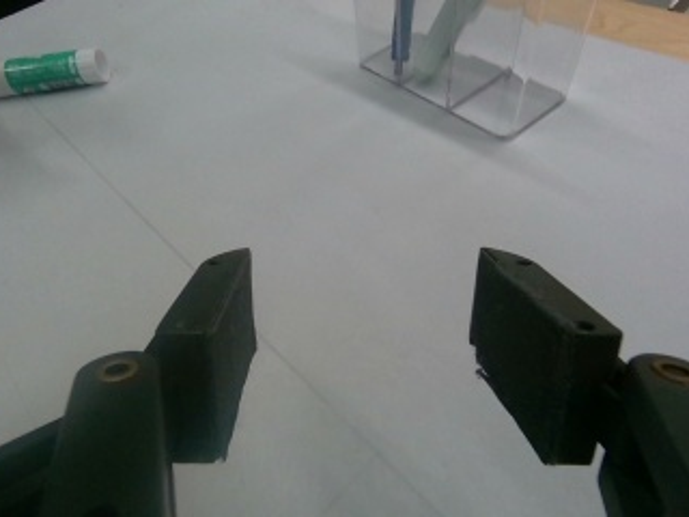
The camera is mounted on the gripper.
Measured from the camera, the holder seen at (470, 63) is twenty-five centimetres away.
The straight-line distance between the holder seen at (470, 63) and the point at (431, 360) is sixteen centimetres.
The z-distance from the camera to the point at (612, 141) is twenty-six centimetres.
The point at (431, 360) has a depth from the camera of nineteen centimetres.
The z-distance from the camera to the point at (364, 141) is twenty-eight centimetres.
